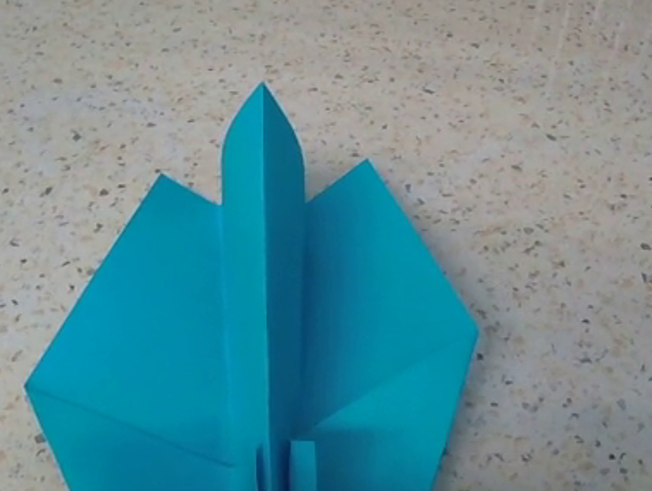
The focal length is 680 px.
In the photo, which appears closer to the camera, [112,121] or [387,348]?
[387,348]

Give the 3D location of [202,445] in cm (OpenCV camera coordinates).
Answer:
(-3.2, 5.2, 17.7)

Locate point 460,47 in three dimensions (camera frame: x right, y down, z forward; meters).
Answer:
(0.064, -0.093, 0.323)

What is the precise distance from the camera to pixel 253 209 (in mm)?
190

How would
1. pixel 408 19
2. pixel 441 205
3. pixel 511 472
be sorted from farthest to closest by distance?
1. pixel 408 19
2. pixel 441 205
3. pixel 511 472

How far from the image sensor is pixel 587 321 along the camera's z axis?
21.0 centimetres

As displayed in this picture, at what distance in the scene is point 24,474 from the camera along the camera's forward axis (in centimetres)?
18.1

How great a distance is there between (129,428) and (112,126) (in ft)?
0.486

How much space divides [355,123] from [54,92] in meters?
0.127

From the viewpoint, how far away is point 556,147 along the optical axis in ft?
0.889

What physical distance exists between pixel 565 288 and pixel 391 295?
2.44 inches

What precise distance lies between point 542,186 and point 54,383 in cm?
18.0

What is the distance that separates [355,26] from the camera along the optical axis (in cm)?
33.7

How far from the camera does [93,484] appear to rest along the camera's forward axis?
0.160m

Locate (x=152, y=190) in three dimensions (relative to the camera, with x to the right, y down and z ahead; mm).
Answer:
(-57, -18, 235)

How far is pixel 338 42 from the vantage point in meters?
0.327

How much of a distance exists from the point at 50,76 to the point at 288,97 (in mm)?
102

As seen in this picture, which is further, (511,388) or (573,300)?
(573,300)

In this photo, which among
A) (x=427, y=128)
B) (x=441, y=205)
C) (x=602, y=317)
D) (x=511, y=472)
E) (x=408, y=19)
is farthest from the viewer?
(x=408, y=19)

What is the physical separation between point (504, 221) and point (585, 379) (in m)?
0.070

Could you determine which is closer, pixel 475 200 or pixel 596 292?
pixel 596 292

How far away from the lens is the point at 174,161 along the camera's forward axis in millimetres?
268

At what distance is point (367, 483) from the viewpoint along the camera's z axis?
0.160 m
